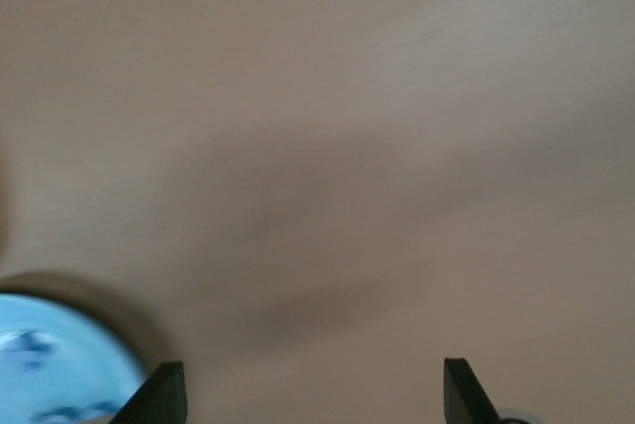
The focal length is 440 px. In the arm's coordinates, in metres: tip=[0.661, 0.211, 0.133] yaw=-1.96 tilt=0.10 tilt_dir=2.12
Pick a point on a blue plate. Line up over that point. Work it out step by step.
Blue plate: at (57, 371)
Going straight down, the gripper lands at: (337, 255)
Error right in the picture: about -0.206 m
Error up in the picture: about -0.086 m
Picture right, in the arm's axes = (cos(yaw), sin(yaw)) = (cos(-1.96), sin(-1.96)) = (-0.379, -0.925)
Picture up, in the arm's axes = (-sin(yaw), cos(yaw)) = (0.925, -0.379)
Move = error right * picture right + error up * picture up = -0.206 * (-0.379, -0.925) + (-0.086) * (0.925, -0.379) = (-0.001, 0.223) m
Goal = tip + move = (0.661, 0.211) + (-0.001, 0.223) = (0.660, 0.434) m
Distance to move = sqrt((-0.001)^2 + 0.223^2) = 0.223 m
Lined up before moving (within 0.02 m)? 0.223 >= 0.02, so no
